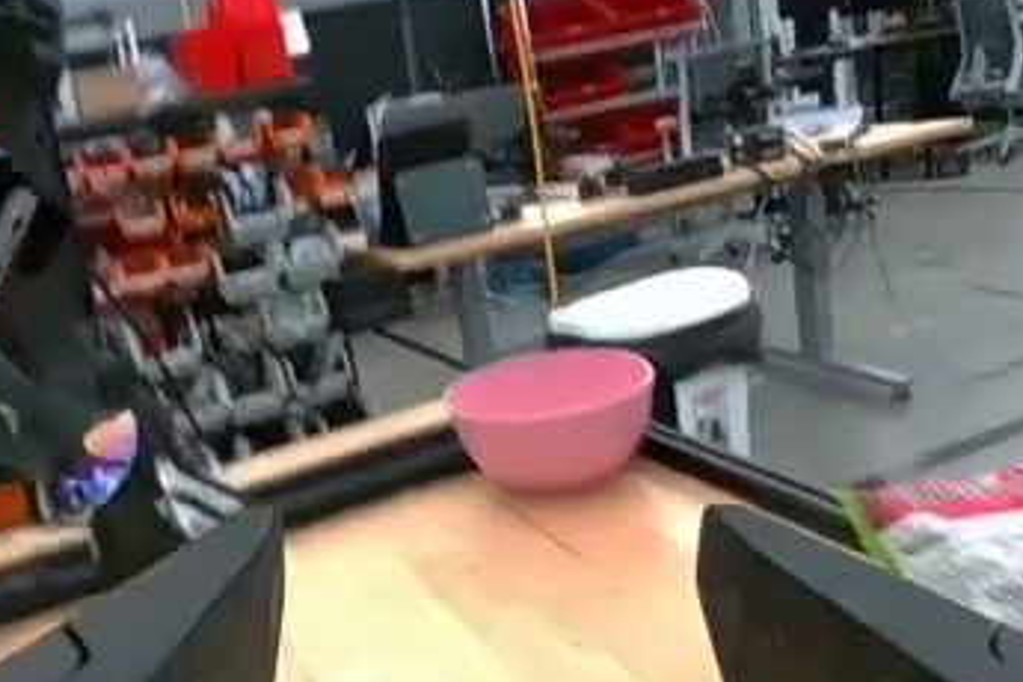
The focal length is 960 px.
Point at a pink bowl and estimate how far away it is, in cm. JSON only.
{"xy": [541, 458], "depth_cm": 65.5}
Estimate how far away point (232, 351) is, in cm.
233.9
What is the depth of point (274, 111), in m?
2.26
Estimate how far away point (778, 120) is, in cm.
305.2
